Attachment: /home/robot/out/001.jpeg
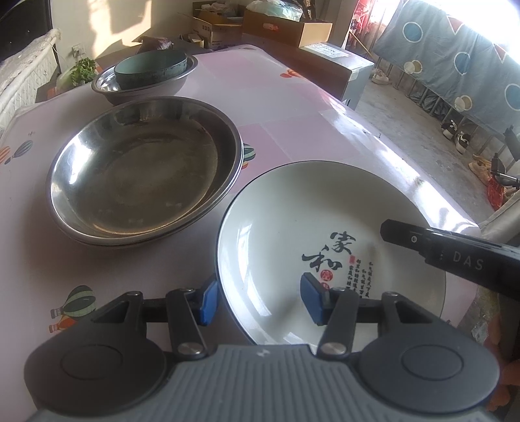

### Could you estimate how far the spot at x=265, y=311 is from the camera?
That's 15.2 cm.

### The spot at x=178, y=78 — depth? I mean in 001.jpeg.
It's 26.9 cm away.

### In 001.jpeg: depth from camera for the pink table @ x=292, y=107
Estimated at 33.6 cm.

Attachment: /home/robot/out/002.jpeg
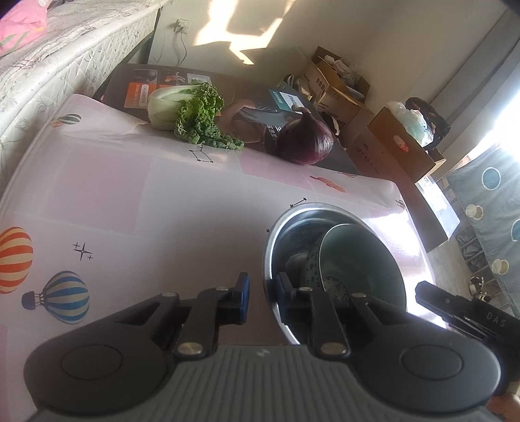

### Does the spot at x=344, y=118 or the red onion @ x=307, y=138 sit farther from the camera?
The spot at x=344, y=118 is further.

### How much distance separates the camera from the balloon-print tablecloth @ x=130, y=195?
Close to 20.7 cm.

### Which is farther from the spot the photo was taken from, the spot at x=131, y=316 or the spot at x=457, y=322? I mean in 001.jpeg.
The farther one is the spot at x=457, y=322.

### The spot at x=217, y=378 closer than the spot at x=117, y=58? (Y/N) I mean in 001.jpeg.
Y

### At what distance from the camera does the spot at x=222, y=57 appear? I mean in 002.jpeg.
Around 131.4 cm.

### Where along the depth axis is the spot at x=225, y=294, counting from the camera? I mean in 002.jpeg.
9.8 cm, roughly.

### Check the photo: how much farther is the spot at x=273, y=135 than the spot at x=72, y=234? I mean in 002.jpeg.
It's 30.2 cm deeper.

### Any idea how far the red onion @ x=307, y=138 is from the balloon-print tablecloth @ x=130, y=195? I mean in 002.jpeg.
Estimated: 29.3 cm.

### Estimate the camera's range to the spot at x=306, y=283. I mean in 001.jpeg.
12.9 cm from the camera.

